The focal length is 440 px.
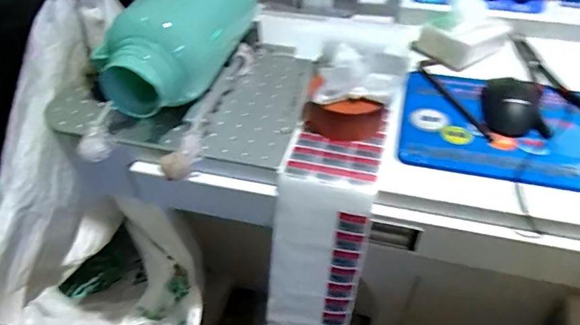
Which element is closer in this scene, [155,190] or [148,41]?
[148,41]

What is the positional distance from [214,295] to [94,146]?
0.645 metres

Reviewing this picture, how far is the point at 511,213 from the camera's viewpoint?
1.527 feet

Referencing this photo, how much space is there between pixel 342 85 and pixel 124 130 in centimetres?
28.9

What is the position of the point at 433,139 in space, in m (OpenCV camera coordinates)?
(0.183, -0.030, 0.557)

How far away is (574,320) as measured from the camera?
1.648 feet

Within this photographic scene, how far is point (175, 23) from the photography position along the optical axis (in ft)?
1.824

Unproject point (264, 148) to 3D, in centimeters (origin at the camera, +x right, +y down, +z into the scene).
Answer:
(-3.2, -1.7, 55.0)

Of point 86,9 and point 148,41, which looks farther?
point 86,9

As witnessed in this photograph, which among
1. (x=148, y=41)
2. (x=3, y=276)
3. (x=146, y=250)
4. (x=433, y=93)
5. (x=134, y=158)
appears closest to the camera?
(x=148, y=41)

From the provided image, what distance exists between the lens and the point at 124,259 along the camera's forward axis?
1.163 m

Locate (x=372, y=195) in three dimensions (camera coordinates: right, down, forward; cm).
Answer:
(9.4, 3.7, 50.1)

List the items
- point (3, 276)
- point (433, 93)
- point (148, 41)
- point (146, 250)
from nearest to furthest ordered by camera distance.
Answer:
point (148, 41), point (433, 93), point (3, 276), point (146, 250)

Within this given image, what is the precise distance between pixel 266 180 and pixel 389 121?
187 mm

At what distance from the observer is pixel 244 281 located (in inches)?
43.18

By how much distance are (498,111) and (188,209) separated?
428 mm

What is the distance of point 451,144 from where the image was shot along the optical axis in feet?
1.808

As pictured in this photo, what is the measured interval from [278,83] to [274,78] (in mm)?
14

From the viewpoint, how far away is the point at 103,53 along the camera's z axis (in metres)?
0.562

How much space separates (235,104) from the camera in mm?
610

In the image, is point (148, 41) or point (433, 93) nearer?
point (148, 41)

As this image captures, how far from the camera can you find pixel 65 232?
92.5cm

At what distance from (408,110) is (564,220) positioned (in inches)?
9.13
